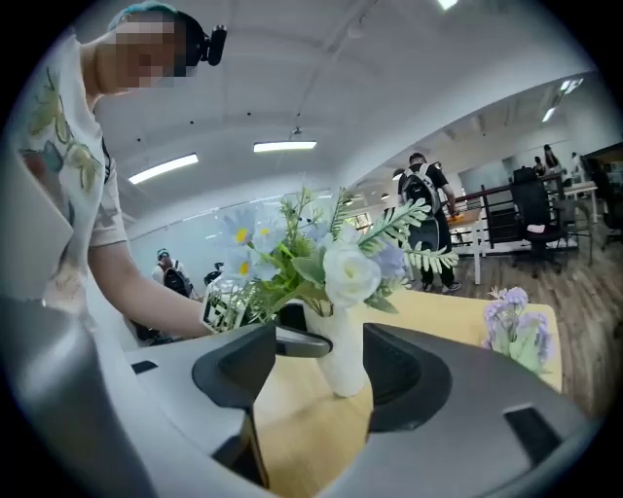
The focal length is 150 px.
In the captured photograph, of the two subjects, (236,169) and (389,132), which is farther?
(236,169)

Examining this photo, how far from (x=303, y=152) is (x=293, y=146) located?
1569mm

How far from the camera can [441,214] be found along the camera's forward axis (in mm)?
1170

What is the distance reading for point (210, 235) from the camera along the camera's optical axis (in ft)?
9.98

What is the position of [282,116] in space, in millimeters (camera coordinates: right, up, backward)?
(-689, 2953, -2514)

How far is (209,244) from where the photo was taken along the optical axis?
3.02 metres

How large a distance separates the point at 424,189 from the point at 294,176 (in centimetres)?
364.0

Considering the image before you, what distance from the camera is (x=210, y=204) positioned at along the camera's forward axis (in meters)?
3.09

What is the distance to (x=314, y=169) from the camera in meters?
4.24

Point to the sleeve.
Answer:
[109, 226]

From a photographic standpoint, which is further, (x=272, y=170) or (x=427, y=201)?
(x=272, y=170)

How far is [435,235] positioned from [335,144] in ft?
13.35

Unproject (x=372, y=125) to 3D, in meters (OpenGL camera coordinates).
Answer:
(1.390, 3.023, -2.780)

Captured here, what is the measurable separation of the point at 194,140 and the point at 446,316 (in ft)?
13.81

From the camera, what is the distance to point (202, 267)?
2905 millimetres

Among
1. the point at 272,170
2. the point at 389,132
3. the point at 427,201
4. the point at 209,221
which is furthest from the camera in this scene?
the point at 272,170

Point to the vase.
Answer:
[343, 356]

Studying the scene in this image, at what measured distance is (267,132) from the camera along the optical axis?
279.4cm

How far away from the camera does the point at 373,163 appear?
315.8 centimetres
